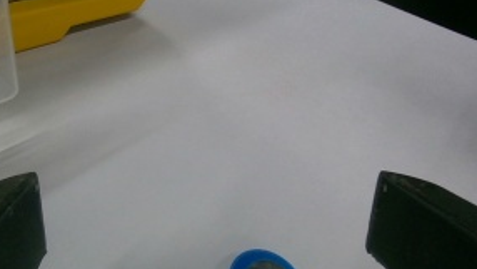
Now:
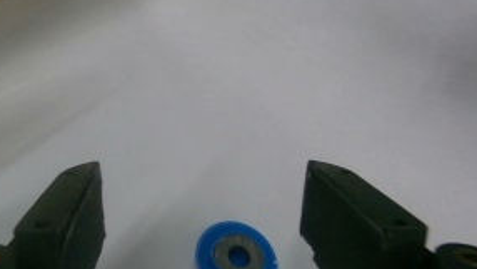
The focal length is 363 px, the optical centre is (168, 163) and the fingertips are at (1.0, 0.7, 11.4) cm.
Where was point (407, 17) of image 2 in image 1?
[428, 80]
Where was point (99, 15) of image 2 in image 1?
[145, 62]
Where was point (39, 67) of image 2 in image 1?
[91, 102]
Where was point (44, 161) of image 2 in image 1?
[90, 184]
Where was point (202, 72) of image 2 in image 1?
[235, 116]
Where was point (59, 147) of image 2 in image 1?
[103, 174]
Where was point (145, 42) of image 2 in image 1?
[185, 87]
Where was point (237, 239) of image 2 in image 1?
[267, 266]
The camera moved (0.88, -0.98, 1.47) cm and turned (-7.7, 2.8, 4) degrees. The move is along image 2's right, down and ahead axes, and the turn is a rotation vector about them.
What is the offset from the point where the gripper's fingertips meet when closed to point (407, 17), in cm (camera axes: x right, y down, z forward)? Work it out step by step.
Same point in image 1: (428, 80)
Lens distortion: small
Without the rotation = (428, 80) rotated by (7.7, -2.8, -4) degrees = (404, 13)
Shift in y = 13 - 17 = -4 px, too small to triangulate
Estimated depth: about 27.1 cm
Right of the camera: about 18.0 cm
Down from the camera: about -11.0 cm
From the fingertips = (right, down, depth) - fingertips = (18.0, -11.0, 27.1) - (1.0, 0.7, 11.4) = (17.0, -11.7, 15.7) cm
Would the fingertips close on that exact spot? no
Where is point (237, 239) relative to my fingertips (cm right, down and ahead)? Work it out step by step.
Same point in image 1: (267, 266)
Lens distortion: small
Without the rotation = (267, 266) rotated by (7.7, -2.8, -4) degrees = (251, 208)
Shift in y = 208 - 239 = -31 px
Pixels from centre = 208 - 163 = 45 px
Depth = (focal length * move down - pixels from centre * move ahead) / shift = (363 * (-0.98) - 45 * 1.47) / (-31) = (-355.74 - 66.15) / (-31) = -421.89 / (-31) = 13.6 cm
Right of the camera = (x - centre x) * depth / focal length = (237 - 168) * 13.6 / 363 = 2.6 cm
Down from the camera = (y - centre y) * depth / focal length = (239 - 163) * 13.6 / 363 = 2.8 cm
From the fingertips = (right, down, depth) - fingertips = (2.6, 2.8, 13.6) - (1.0, 0.7, 11.4) = (1.6, 2.1, 2.2) cm
Would the fingertips close on that exact spot? no
